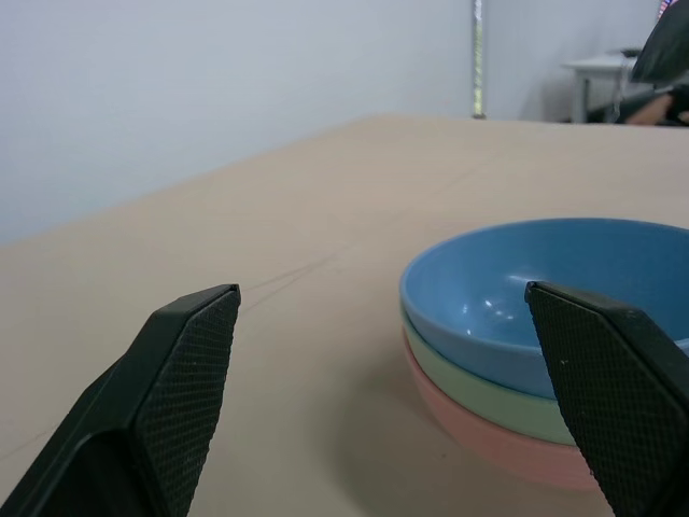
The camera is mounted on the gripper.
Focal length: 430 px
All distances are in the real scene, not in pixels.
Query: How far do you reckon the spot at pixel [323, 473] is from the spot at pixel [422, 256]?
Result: 12.0 cm
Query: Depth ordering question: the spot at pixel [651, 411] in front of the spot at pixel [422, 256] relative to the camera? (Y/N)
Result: Y
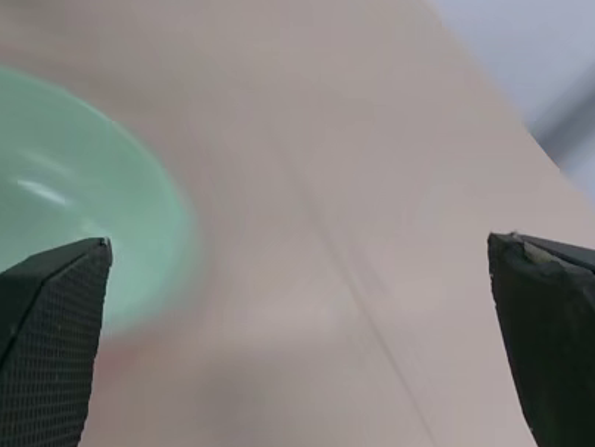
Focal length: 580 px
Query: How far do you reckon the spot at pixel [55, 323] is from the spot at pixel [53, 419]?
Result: 1.2 cm
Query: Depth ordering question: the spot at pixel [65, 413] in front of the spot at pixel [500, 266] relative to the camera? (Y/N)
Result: Y
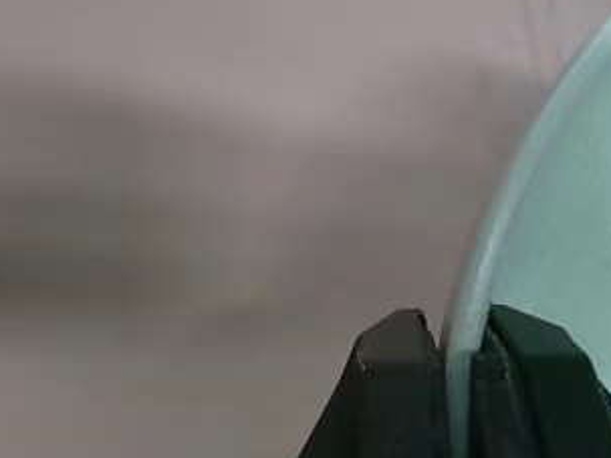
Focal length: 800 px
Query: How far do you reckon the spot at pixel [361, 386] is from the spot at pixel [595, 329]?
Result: 5.7 cm
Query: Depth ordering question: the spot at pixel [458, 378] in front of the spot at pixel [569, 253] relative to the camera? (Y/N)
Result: Y
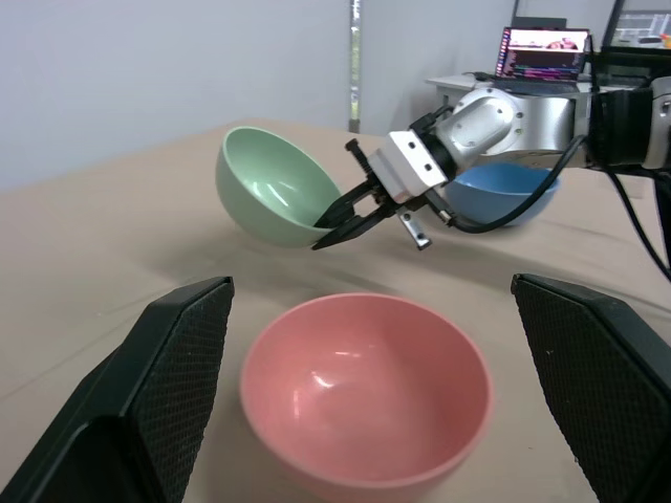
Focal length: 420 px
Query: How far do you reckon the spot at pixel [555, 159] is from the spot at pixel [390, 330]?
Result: 19.7 cm
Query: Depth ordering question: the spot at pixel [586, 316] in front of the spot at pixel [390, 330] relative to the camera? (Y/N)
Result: Y
